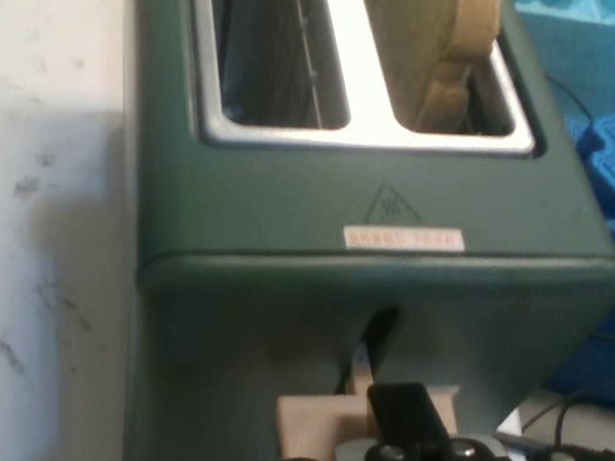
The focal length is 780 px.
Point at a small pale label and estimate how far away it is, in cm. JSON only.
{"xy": [402, 238], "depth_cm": 19.0}
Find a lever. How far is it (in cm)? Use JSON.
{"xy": [321, 429], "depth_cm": 18.0}
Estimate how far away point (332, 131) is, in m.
0.210
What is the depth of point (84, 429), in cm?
31.5
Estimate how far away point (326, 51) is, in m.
0.237
